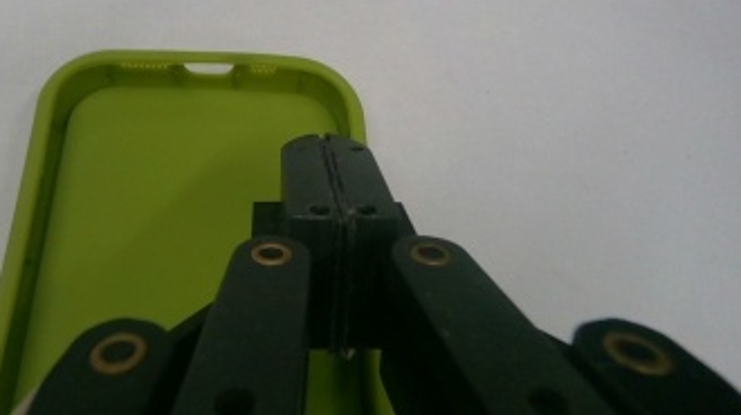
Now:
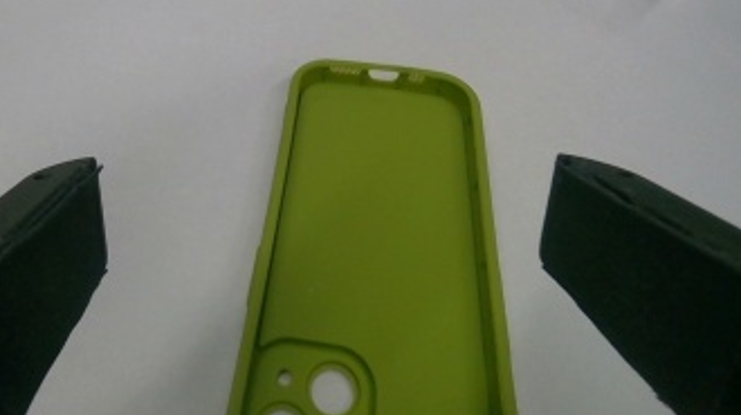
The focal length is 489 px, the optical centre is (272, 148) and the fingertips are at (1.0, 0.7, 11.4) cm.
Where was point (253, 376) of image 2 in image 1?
out of view
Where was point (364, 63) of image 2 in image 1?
[174, 53]
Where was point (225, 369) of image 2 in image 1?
out of view
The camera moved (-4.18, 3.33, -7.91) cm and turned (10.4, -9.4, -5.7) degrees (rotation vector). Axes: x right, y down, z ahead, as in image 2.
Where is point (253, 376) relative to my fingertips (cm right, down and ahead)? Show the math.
Match in image 1: out of view, so can't triangulate
Estimated depth ≈ 14.4 cm
Right of the camera = (x − centre x) × depth / focal length = (253 − 272) × 14.4 / 489 = -0.6 cm
Down from the camera = (y − centre y) × depth / focal length = (376 − 148) × 14.4 / 489 = 6.7 cm
Offset = (right, down, depth) − fingertips = (-0.6, 6.7, 14.4) − (1.0, 0.7, 11.4) = (-1.6, 6.0, 3.0) cm
Between the fingers? no
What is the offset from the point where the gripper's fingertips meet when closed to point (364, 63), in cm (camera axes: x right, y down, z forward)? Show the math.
Match in image 1: (174, 53)
Lens distortion: small
With the camera's turn undone = (174, 53) rotated by (-10.4, 9.4, 5.7) degrees = (262, 139)
Shift in x = 262 − 364 = -102 px
Pixels from centre = 262 − 272 = -10 px
Depth = (focal length × move right − pixels from centre × move ahead) / shift = (489 × (-4.18) − (-10) × (-7.91)) / (-102) = (-2044.02 − 79.1) / (-102) = -2123.12 / (-102) = 20.8 cm
Right of the camera = (x − centre x) × depth / focal length = (364 − 272) × 20.8 / 489 = 3.9 cm
Down from the camera = (y − centre y) × depth / focal length = (63 − 148) × 20.8 / 489 = -3.6 cm
Offset = (right, down, depth) − fingertips = (3.9, -3.6, 20.8) − (1.0, 0.7, 11.4) = (2.9, -4.3, 9.4) cm
Between the fingers? no
